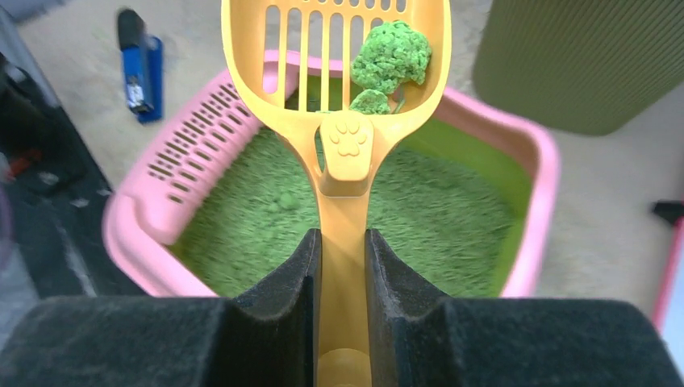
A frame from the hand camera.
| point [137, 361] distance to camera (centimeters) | 3 |
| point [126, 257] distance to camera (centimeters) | 29 |
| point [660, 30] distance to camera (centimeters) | 28 |
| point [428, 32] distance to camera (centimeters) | 18 |
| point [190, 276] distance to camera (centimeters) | 25 |
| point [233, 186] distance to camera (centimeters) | 39 |
